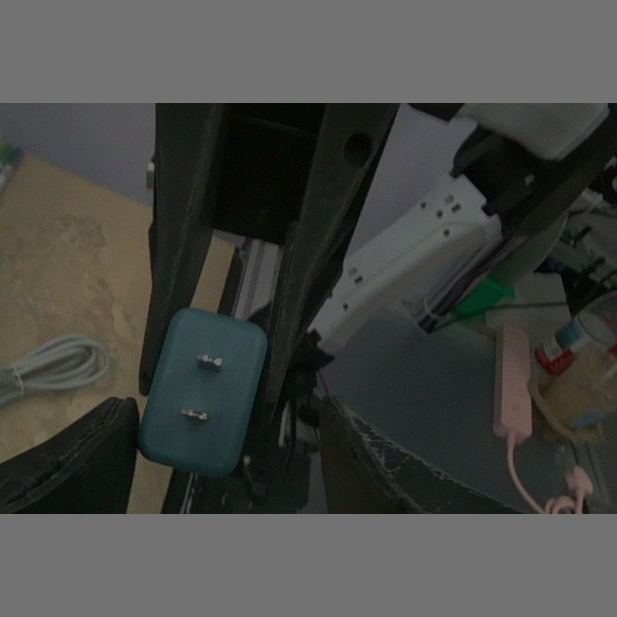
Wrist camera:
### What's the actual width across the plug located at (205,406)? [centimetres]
About 2.5 cm

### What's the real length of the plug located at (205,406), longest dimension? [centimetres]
About 4.0 cm

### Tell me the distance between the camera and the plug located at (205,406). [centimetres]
About 13.9 cm

